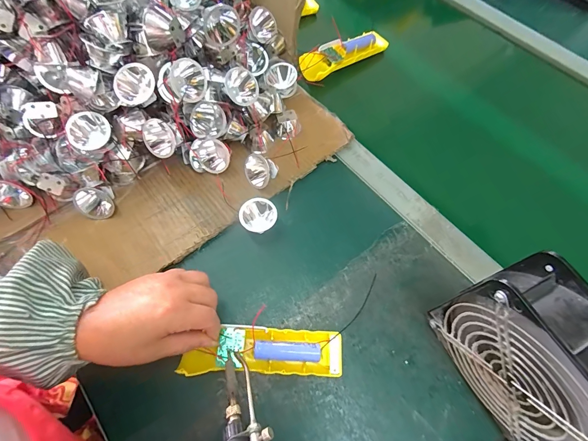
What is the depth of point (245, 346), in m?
0.30
